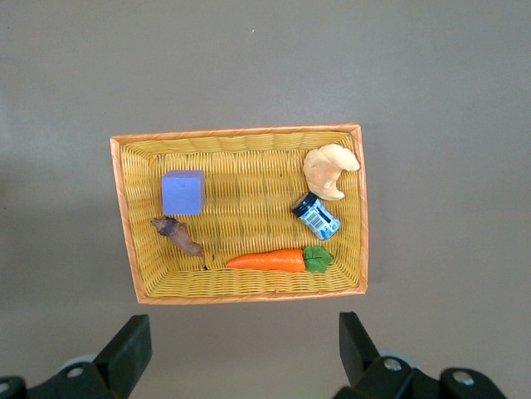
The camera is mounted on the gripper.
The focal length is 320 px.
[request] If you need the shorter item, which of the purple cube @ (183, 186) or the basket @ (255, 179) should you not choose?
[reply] the basket
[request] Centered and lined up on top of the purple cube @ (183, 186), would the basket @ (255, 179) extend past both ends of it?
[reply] yes
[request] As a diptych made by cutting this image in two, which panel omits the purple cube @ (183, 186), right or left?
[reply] right
